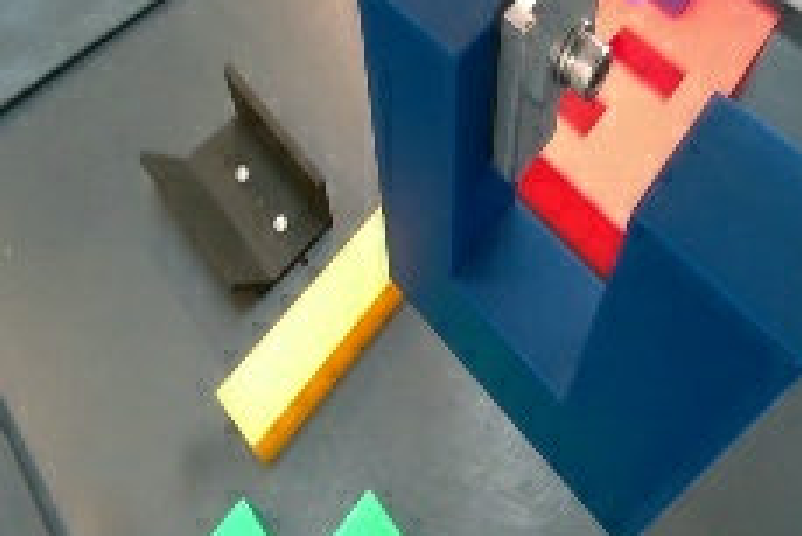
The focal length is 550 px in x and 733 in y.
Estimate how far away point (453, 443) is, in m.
0.366
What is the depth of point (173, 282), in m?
0.410
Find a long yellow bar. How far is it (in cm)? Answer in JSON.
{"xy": [295, 366], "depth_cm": 34.7}
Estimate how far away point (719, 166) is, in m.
0.092
